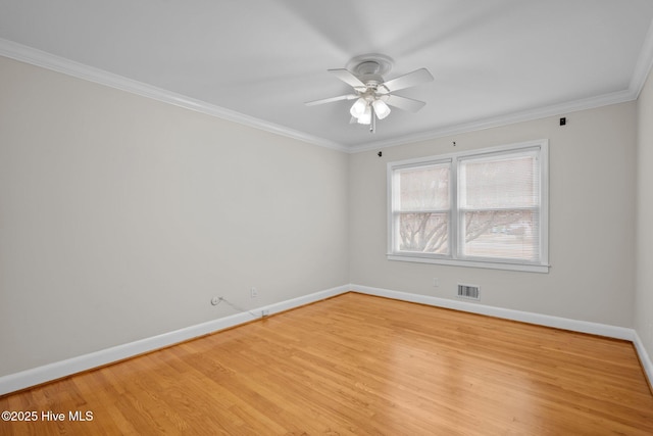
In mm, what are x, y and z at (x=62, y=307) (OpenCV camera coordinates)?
(-2149, 731, 2510)

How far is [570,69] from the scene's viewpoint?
2693 millimetres

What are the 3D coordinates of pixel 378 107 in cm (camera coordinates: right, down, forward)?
(46, -99, 277)

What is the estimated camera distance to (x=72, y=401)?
217 centimetres

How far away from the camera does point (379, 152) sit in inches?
203

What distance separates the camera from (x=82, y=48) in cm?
233

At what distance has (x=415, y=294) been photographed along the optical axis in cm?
470

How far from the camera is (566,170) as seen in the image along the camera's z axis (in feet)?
11.5

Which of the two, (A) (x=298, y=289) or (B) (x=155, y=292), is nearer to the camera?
(B) (x=155, y=292)

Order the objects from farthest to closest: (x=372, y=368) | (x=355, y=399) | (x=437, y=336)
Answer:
(x=437, y=336), (x=372, y=368), (x=355, y=399)

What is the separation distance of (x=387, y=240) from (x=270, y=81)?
3.10 meters

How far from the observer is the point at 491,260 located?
4.02 metres

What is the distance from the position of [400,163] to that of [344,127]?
1.18 m

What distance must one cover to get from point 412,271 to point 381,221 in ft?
3.13

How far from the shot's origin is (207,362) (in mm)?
2756

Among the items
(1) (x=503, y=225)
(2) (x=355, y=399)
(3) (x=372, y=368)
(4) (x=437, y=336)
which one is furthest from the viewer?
(1) (x=503, y=225)

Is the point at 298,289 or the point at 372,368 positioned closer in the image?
the point at 372,368

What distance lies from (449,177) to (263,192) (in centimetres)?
265

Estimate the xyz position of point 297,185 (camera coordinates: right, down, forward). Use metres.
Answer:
(-0.43, -0.49, 4.61)

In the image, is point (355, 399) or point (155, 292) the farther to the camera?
point (155, 292)

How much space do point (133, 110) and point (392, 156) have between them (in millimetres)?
3575

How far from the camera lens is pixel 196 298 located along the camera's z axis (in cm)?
338

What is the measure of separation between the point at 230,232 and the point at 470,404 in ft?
9.53
